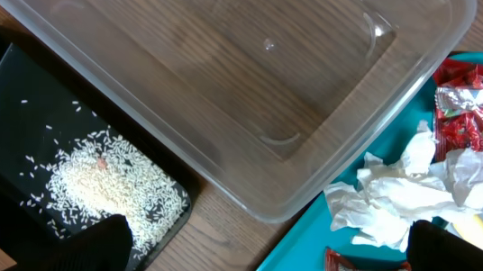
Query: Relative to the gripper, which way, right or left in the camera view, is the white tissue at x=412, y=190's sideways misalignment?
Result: right
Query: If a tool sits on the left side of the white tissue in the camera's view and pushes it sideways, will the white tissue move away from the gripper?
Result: yes
